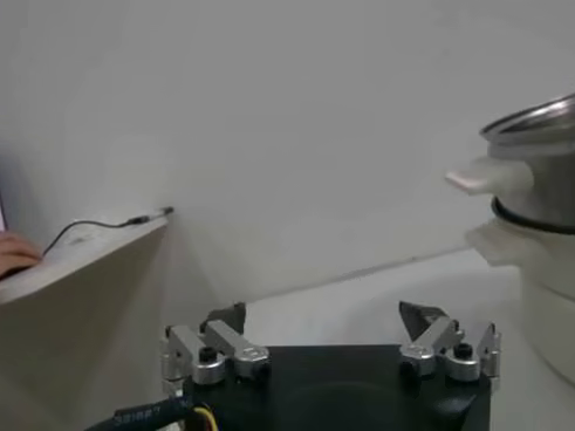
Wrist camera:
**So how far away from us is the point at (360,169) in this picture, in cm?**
About 66.7 cm from the camera.

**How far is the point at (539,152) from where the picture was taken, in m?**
It's about 0.252 m away.

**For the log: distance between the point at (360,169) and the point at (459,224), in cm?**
Roughly 19.8 cm in a straight line.

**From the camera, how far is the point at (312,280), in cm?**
73.2 cm from the camera.

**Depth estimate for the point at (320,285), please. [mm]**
Maybe 722 mm.

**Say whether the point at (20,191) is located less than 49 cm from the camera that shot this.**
No

